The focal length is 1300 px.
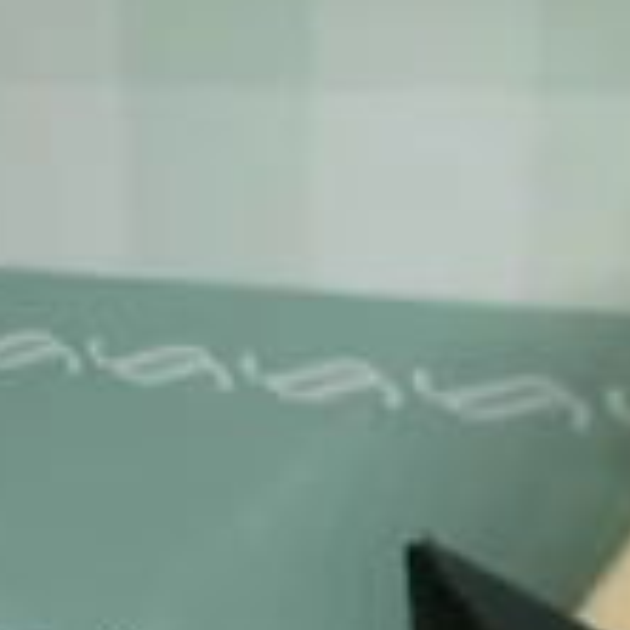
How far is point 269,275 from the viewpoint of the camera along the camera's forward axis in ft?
0.863

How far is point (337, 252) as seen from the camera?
0.257m

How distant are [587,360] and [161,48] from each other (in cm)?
10.1

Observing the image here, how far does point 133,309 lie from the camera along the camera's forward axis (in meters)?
0.275

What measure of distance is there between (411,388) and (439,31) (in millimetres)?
70

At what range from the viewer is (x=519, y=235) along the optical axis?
0.804ft

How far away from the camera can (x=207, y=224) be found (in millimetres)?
264

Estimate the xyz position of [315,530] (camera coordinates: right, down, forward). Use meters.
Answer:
(0.000, 0.046, 0.279)

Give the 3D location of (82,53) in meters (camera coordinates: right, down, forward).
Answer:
(-0.047, -0.053, 0.260)

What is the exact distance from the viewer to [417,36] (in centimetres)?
23.9

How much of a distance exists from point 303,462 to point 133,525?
0.046 meters

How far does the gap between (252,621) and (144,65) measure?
0.410 feet

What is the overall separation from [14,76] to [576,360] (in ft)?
0.413

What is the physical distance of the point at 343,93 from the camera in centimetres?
24.6

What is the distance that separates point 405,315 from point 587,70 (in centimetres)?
5.7

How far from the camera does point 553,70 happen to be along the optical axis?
0.234 metres

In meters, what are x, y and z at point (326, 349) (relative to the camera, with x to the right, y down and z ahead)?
(0.002, 0.007, 0.264)

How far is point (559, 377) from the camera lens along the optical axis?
25.2 centimetres
